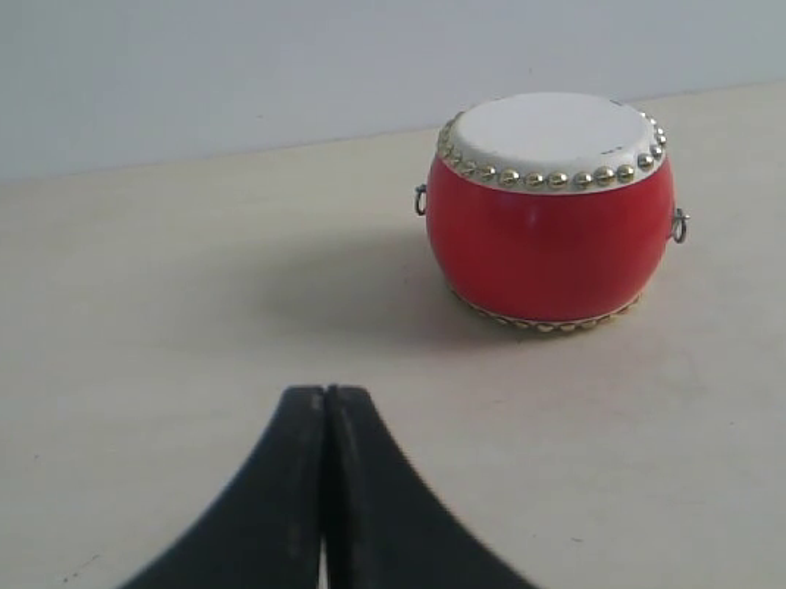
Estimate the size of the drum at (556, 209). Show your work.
Actual size ≈ 13.3 cm
Edges: (432, 245), (672, 177)
Size in the image = √((672 − 432)² + (245 − 177)²) = 249 px
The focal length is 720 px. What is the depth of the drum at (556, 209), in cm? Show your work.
Depth = focal length × actual size / size in the image = 720 × 13.3 / 249 = 38.5 cm
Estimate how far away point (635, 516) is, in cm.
31.2
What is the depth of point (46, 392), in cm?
42.1
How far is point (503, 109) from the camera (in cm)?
43.2
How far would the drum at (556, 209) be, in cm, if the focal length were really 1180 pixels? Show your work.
Depth = focal length × actual size / size in the image = 1180 × 13.3 / 249 = 63.0 cm
